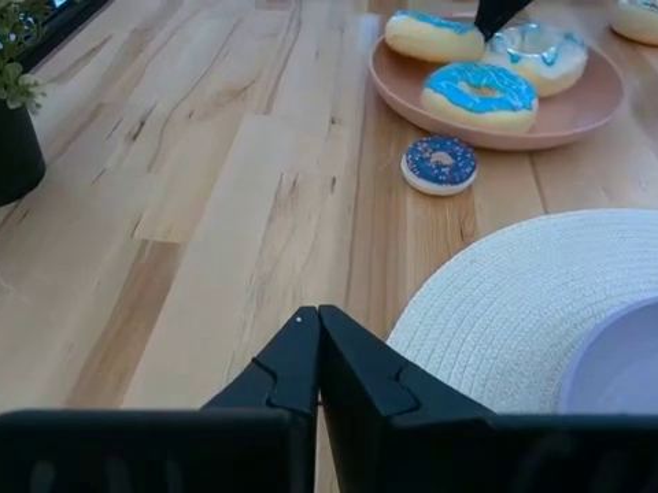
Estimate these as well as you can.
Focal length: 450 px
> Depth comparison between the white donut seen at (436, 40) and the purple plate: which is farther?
The white donut.
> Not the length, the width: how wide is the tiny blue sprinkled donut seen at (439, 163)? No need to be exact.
5 cm.
